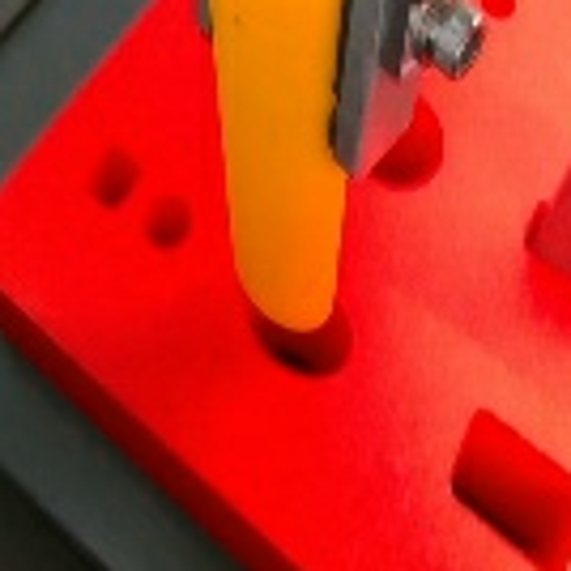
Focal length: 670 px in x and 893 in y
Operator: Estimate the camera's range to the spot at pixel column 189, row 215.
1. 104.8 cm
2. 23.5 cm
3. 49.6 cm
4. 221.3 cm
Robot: 2
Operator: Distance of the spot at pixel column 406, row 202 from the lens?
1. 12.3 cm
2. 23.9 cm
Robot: 2
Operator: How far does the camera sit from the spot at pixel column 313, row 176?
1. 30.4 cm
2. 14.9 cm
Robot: 2
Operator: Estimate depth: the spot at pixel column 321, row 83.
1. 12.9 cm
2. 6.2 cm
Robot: 1
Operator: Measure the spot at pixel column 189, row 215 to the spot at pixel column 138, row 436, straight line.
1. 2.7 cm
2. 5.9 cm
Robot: 2
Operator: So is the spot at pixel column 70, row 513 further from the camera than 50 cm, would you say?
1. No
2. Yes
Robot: 1
